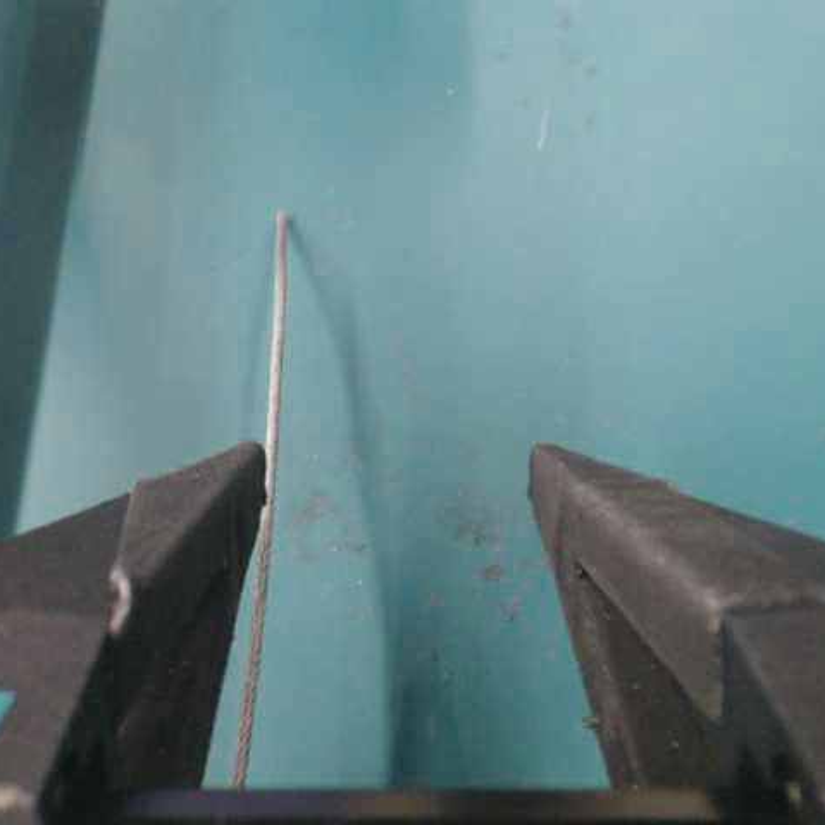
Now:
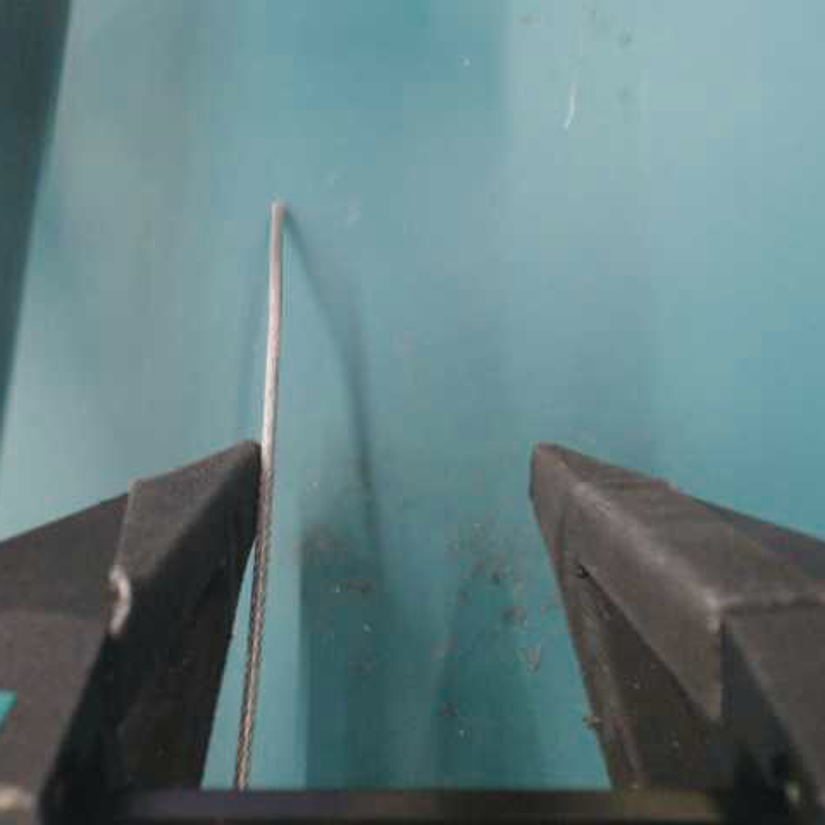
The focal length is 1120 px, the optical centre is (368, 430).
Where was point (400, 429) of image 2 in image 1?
[390, 411]
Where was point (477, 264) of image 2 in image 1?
[459, 267]
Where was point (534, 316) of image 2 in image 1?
[510, 313]
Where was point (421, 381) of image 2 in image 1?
[409, 369]
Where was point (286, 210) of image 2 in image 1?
[289, 218]
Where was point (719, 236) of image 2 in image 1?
[673, 245]
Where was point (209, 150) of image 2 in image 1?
[221, 166]
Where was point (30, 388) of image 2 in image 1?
[61, 373]
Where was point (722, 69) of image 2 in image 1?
[677, 99]
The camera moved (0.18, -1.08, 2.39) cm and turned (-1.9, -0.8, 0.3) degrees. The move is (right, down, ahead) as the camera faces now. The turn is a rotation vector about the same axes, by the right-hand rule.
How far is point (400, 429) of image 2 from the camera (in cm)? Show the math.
Match in image 1: (390, 411)
Lens distortion: small
Without the rotation = (390, 411) rotated by (1.9, 0.8, -0.3) degrees = (405, 374)
Parallax in y = 374 − 429 = -55 px
Pixels from centre = 374 − 430 = -56 px
Depth = (focal length × move down − pixels from centre × move ahead) / parallax = (1120 × (-1.08) − (-56) × 2.39) / (-55) = (-1209.6 − (-133.84)) / (-55) = -1075.76 / (-55) = 19.6 cm
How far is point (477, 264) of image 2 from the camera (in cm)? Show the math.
Match in image 1: (459, 267)
Lens distortion: small
Without the rotation = (459, 267) rotated by (1.9, 0.8, -0.3) degrees = (474, 228)
Parallax in y = 228 − 264 = -36 px
Pixels from centre = 228 − 430 = -202 px
Depth = (focal length × move down − pixels from centre × move ahead) / parallax = (1120 × (-1.08) − (-202) × 2.39) / (-36) = (-1209.6 − (-482.78)) / (-36) = -726.82 / (-36) = 20.2 cm
